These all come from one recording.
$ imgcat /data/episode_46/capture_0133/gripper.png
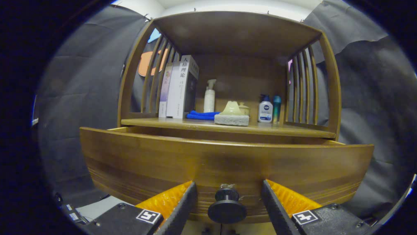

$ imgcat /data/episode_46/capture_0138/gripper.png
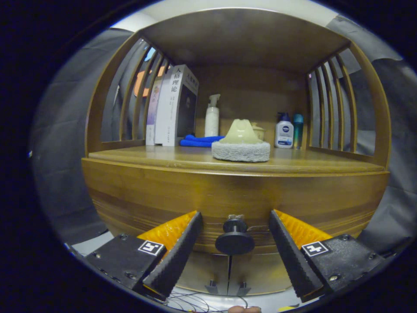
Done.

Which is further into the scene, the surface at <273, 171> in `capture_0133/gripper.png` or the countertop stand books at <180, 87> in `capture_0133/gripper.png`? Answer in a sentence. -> My answer is the countertop stand books at <180, 87> in `capture_0133/gripper.png`.
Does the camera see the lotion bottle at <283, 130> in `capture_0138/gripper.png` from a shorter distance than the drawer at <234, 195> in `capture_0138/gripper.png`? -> No
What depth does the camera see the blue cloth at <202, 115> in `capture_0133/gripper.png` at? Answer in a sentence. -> It's about 0.456 m away.
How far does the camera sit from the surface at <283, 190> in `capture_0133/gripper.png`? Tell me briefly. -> Around 0.098 m.
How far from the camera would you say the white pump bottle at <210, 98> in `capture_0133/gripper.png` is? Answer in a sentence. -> The camera is 0.544 m from the white pump bottle at <210, 98> in `capture_0133/gripper.png`.
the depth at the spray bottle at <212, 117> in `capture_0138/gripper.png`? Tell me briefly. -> Estimated at 0.422 m.
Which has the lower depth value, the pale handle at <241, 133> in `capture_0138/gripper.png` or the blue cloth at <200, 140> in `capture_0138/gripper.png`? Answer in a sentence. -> I'd say the pale handle.
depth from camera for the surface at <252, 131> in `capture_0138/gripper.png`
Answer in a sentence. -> The depth is 0.159 m.
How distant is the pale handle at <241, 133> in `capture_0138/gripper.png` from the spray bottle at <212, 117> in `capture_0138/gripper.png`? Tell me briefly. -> About 0.287 m, straight-line.
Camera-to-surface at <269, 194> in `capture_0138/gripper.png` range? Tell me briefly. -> About 0.130 m.
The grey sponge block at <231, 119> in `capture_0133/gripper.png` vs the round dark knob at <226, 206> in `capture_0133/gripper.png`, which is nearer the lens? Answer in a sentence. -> The closer one is the round dark knob.
